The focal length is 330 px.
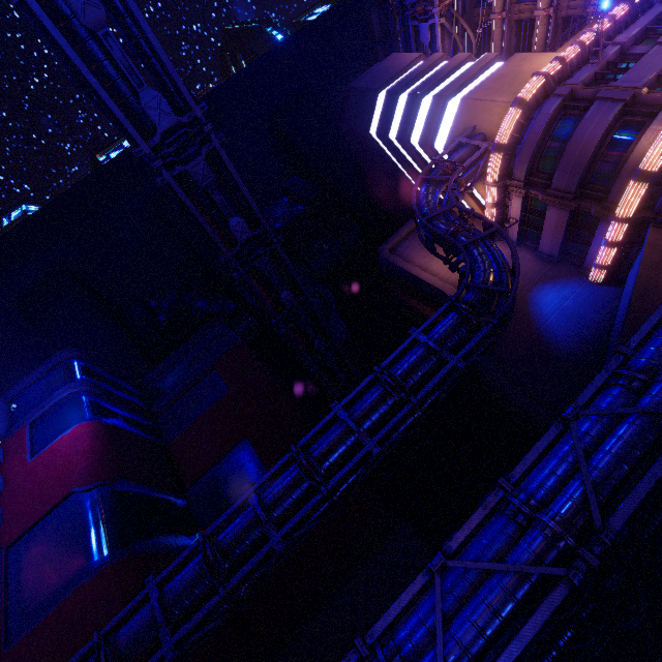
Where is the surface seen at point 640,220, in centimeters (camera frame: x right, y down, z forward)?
(1612, -573, 1722)

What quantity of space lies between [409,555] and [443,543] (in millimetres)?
8439

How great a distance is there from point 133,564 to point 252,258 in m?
17.0

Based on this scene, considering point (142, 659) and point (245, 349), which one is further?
point (245, 349)

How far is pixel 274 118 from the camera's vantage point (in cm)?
5775

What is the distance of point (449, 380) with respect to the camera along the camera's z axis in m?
14.3

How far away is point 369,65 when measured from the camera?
63594 millimetres

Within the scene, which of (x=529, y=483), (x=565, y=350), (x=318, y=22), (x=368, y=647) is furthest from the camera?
(x=318, y=22)

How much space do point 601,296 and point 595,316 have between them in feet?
5.22

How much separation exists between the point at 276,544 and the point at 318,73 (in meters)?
71.0

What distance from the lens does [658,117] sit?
15680mm

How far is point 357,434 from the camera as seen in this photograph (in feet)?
46.7

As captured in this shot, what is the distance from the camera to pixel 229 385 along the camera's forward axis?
30438 mm

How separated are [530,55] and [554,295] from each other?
17.3 metres

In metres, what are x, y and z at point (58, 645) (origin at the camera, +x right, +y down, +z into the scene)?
(-12.38, 14.30, 15.03)

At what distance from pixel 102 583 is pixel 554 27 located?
5408 cm

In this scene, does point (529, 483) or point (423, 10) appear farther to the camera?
point (423, 10)

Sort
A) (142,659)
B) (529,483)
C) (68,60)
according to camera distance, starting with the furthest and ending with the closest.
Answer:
(142,659) > (68,60) > (529,483)

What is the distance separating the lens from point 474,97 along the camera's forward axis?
22828mm

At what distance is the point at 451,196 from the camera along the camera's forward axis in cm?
1972

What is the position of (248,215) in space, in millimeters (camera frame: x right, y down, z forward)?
(-3719, -5216, 14969)

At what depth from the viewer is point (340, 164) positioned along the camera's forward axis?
5791cm
